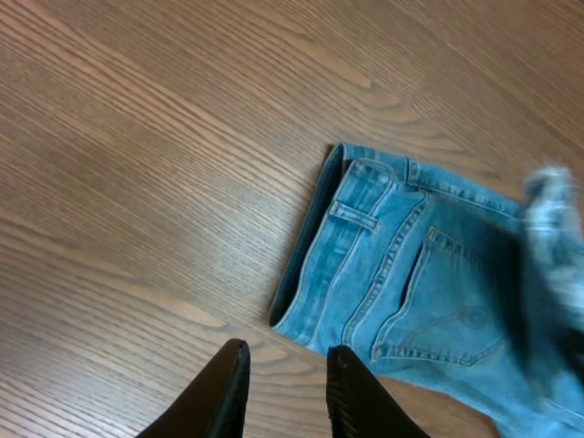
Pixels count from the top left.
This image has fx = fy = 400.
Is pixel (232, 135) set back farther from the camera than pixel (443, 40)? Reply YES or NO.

NO.

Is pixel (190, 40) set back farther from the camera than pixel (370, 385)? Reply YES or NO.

YES.

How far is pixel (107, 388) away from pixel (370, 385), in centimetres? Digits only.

34.9

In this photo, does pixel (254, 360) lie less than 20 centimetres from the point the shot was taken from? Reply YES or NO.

NO.

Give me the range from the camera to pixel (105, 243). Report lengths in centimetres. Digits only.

34.6

